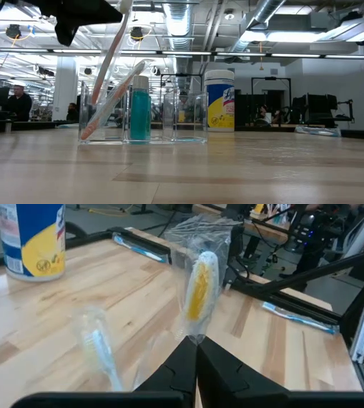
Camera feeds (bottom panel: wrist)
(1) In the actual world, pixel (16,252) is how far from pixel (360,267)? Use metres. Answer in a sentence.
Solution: The Euclidean distance from pixel (16,252) to pixel (360,267) measures 0.713 m.
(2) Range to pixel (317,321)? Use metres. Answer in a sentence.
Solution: The distance from the camera to pixel (317,321) is 0.600 m.
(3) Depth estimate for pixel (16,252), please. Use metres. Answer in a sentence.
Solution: Pixel (16,252) is at a depth of 0.404 m.
